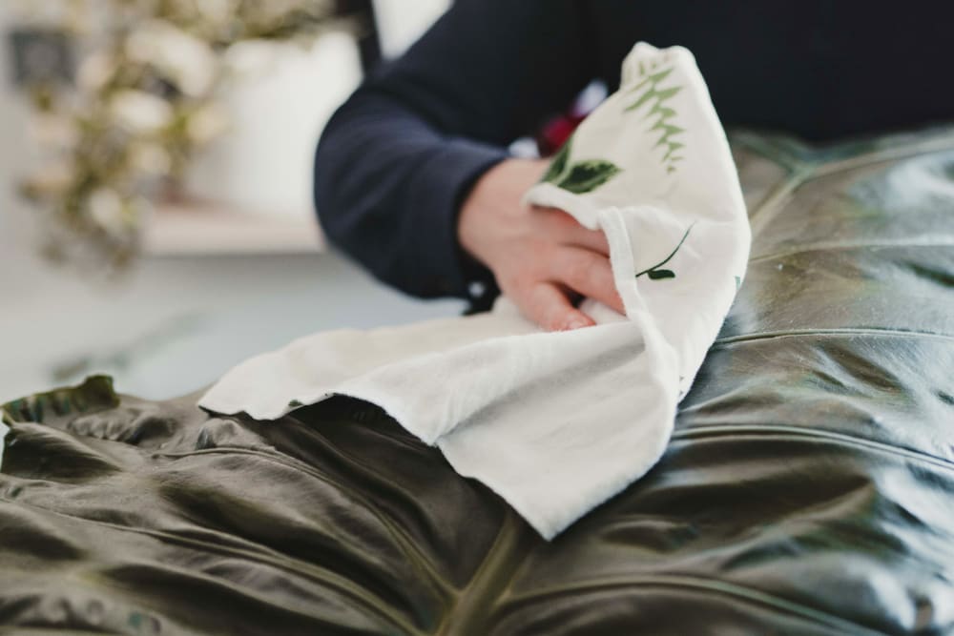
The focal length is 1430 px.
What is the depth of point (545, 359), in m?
0.799
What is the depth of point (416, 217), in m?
1.179
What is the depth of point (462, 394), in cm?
79.0
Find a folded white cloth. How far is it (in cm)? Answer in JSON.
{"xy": [581, 375], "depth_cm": 80.7}
